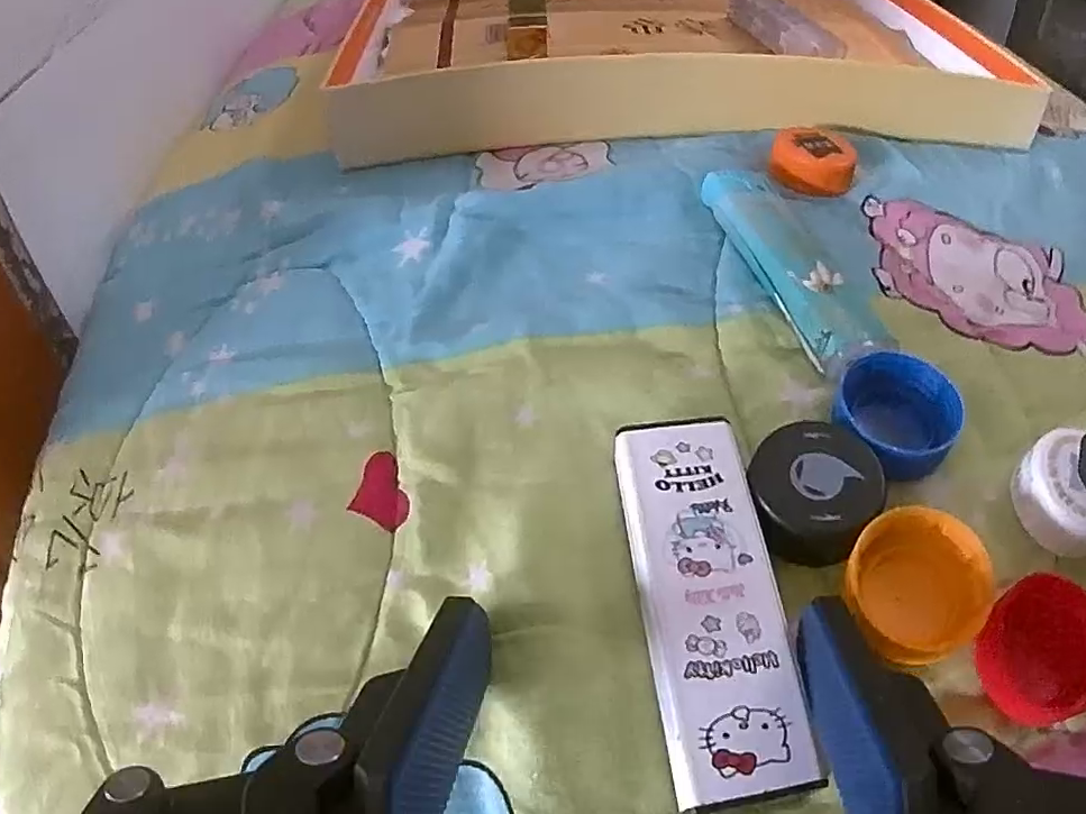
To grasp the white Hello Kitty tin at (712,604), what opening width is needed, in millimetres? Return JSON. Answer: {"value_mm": 25}
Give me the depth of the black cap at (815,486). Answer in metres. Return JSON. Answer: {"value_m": 0.135}
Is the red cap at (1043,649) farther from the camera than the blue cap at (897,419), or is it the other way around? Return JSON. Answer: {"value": "blue cap"}
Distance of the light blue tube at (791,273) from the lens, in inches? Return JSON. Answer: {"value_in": 6.9}
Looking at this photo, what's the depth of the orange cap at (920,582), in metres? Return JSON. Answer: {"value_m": 0.130}
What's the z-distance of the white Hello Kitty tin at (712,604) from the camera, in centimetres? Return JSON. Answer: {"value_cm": 12.1}
